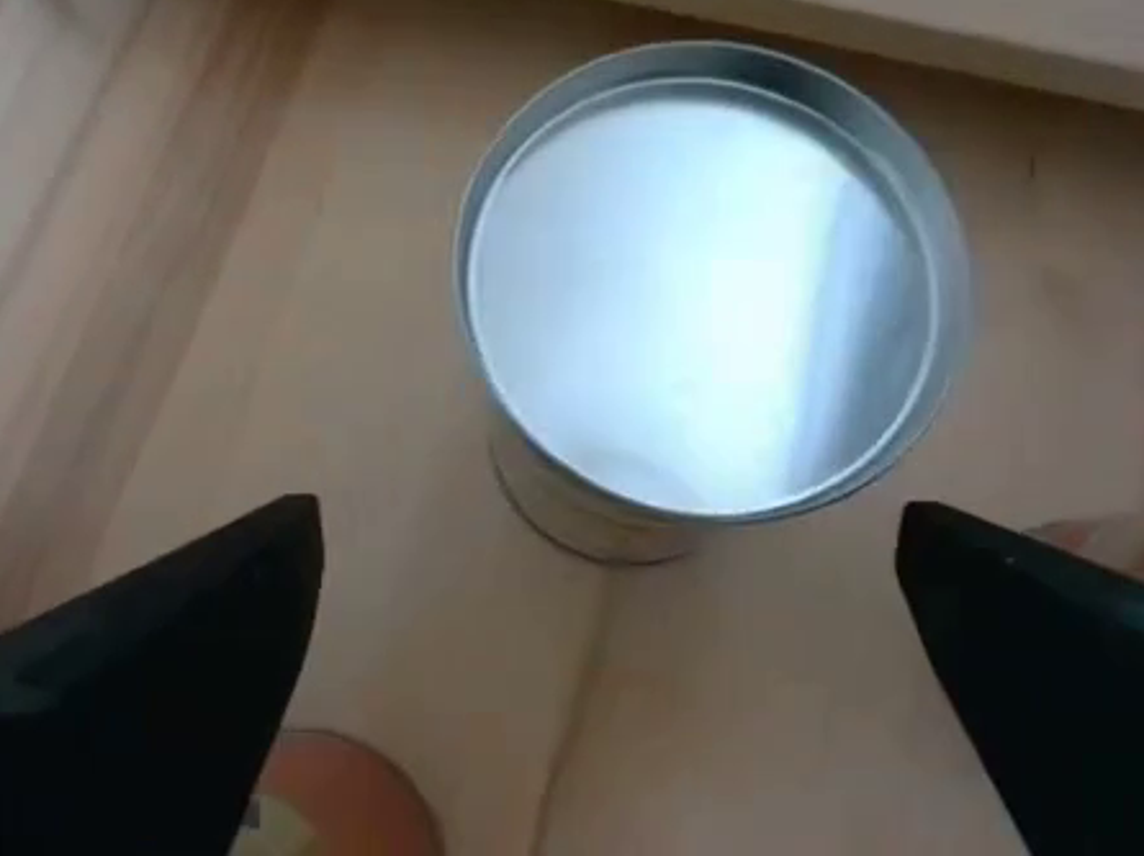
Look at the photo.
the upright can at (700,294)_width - 7 cm
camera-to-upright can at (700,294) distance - 11 cm
